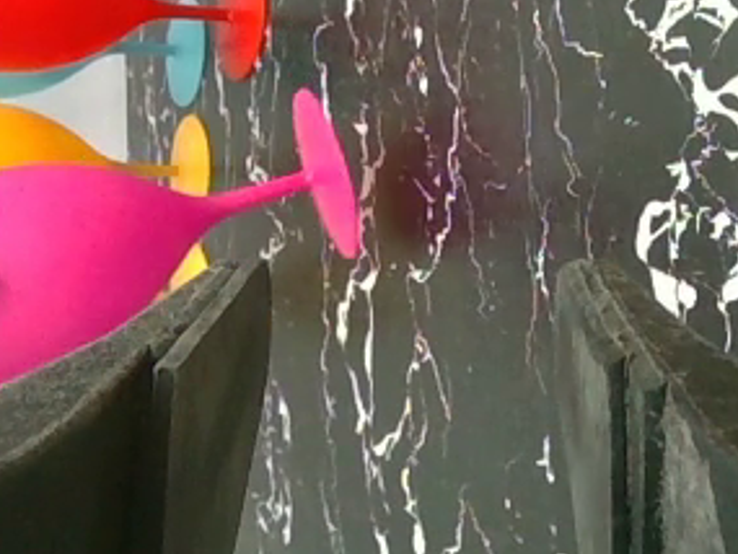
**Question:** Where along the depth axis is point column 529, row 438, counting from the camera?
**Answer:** It's 37.3 cm away.

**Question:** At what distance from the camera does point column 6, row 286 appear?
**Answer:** 36.9 cm, roughly.

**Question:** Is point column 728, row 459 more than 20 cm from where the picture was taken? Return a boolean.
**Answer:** false

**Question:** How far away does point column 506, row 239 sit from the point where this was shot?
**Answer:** About 38.0 cm from the camera.

